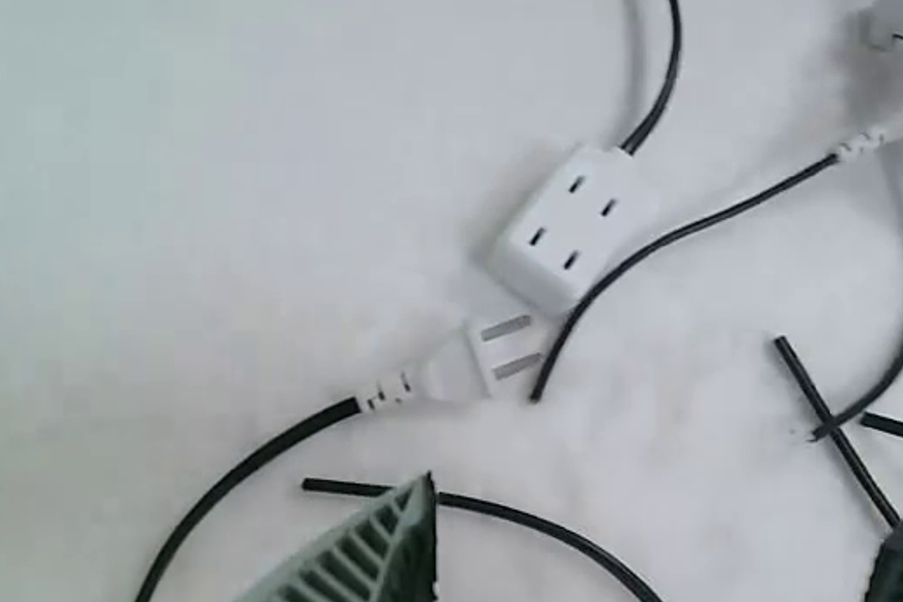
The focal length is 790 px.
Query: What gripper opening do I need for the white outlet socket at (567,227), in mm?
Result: 31 millimetres.
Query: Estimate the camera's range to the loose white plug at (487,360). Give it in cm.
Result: 23.2 centimetres.
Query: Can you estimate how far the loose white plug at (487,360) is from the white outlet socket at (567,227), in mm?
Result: 48 millimetres.
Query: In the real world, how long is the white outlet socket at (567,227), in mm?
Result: 57 millimetres.
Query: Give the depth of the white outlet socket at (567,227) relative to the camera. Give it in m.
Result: 0.241 metres.
